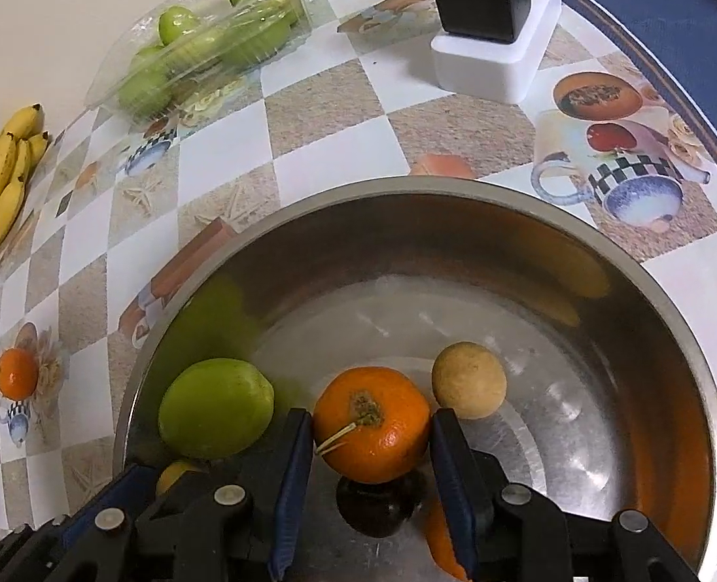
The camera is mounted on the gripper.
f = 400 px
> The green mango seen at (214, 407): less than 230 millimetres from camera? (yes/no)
yes
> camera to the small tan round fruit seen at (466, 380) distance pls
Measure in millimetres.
around 120 millimetres
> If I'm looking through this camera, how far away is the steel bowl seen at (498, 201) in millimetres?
around 127 millimetres
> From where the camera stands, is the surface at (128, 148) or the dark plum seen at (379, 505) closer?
the dark plum seen at (379, 505)
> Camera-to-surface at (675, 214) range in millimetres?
around 133 millimetres
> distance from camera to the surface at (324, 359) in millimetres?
around 159 millimetres
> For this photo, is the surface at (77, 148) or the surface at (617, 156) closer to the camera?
the surface at (617, 156)
